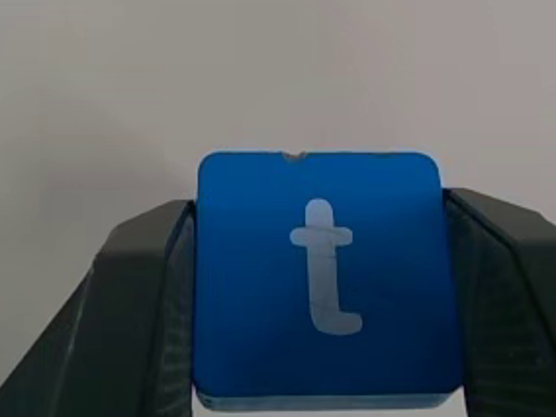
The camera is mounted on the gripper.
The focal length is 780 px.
**I'd like the distance from the camera to pixel column 171, row 267.**
78mm

**delta depth pixel column 355, row 280 vs pixel column 553, row 351?**
29mm

**What depth would a depth sensor at the camera report for pixel column 183, row 302?**
84mm

**What distance is pixel column 308, row 241 from the camera at?**
96mm

**Is distance camera to pixel column 406, row 230 smaller than 200mm? True or false?**
true

**Please compute the straight-line distance between pixel column 308, row 241 and pixel column 171, row 267.**
23mm

